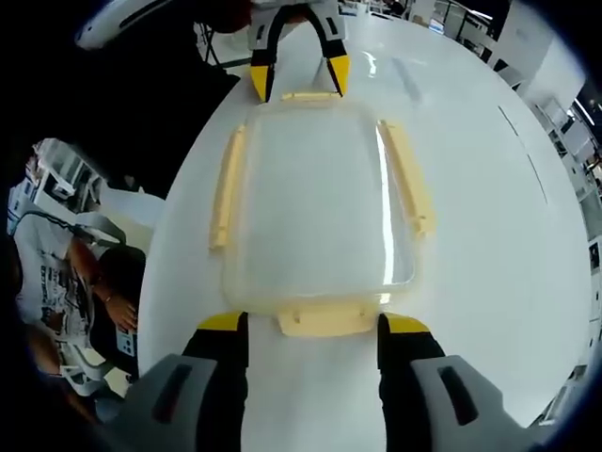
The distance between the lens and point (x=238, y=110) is 0.199 metres.
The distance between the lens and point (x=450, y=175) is 0.166 metres.
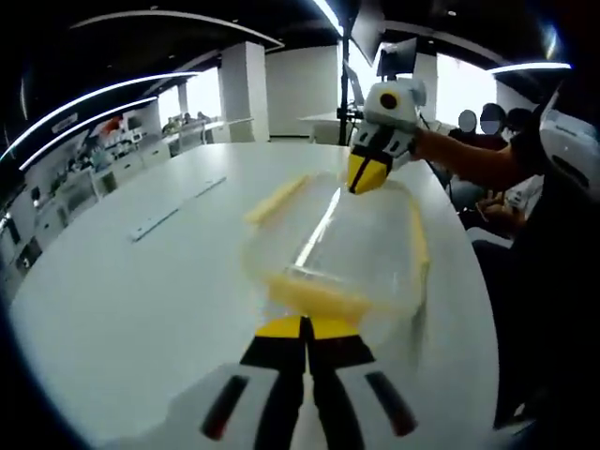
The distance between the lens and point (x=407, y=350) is 0.137 metres.
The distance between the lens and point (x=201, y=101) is 4.281 metres.
